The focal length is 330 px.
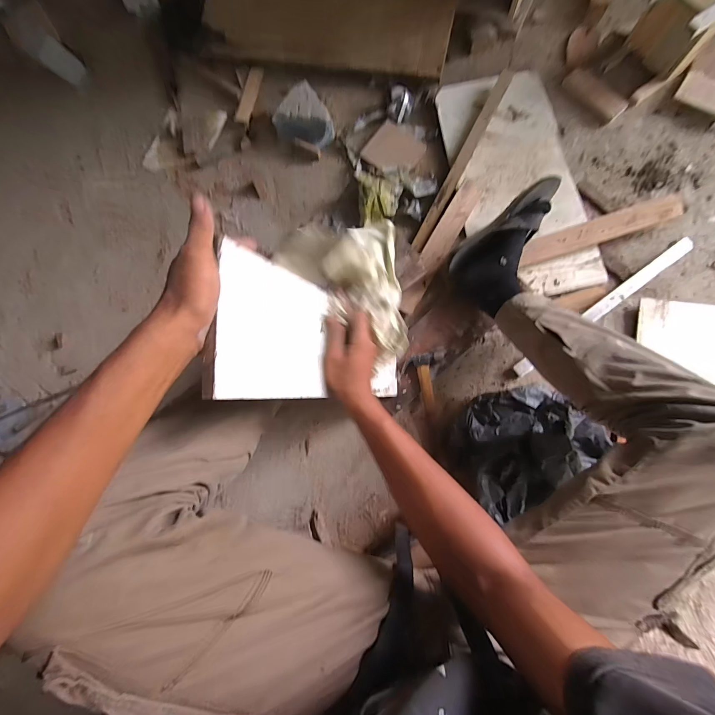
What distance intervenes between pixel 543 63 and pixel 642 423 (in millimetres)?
885

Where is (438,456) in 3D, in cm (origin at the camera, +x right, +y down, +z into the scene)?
(17.6, 21.7, 71.6)

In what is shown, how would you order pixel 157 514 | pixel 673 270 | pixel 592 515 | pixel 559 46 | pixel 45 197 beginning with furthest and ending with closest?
pixel 45 197, pixel 559 46, pixel 673 270, pixel 592 515, pixel 157 514

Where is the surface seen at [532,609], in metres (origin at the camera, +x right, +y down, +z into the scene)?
(0.149, 0.214, 0.280)

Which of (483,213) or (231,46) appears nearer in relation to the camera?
(483,213)

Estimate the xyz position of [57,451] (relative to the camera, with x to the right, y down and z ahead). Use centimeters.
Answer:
(-19.1, 6.0, 20.9)

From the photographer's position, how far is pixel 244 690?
0.29 meters

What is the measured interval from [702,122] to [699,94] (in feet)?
0.20

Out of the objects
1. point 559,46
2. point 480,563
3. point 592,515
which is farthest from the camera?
point 559,46

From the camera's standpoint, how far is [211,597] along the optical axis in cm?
28.9

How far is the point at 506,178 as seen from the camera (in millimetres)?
776

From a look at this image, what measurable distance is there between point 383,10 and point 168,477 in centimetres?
105.5

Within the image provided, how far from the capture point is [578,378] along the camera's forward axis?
511 mm

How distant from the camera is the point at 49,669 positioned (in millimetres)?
223

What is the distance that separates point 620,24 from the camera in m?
0.80

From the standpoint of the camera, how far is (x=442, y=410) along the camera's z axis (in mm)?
726

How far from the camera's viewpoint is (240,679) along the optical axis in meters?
0.29

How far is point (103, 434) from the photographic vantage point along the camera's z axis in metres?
0.23

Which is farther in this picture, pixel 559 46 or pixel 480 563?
pixel 559 46

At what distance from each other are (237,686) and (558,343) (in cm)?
58.8

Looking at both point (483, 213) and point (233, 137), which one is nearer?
point (483, 213)

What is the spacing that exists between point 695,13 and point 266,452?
4.153 feet

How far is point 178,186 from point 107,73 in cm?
42.9
